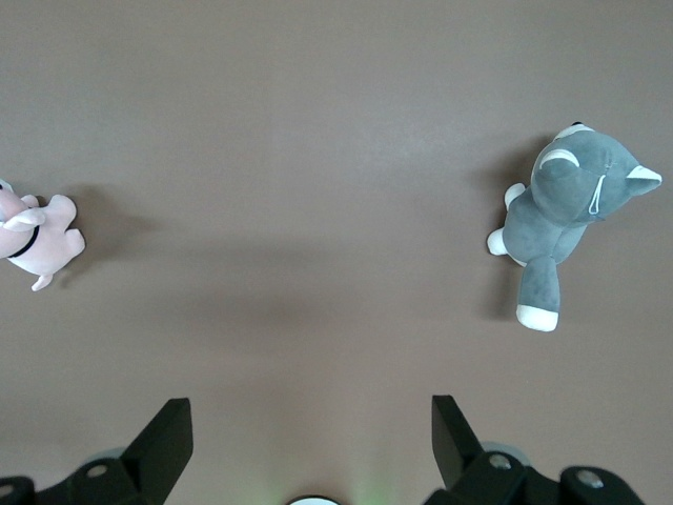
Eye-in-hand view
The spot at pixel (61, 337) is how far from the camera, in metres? 0.672 metres
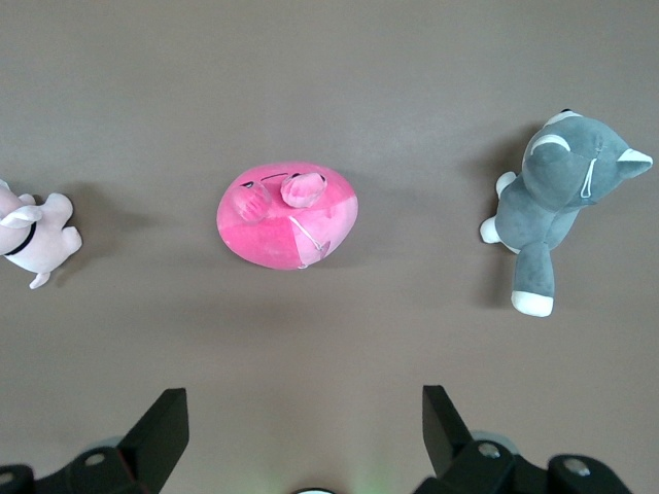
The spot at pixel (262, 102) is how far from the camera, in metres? 0.602 metres
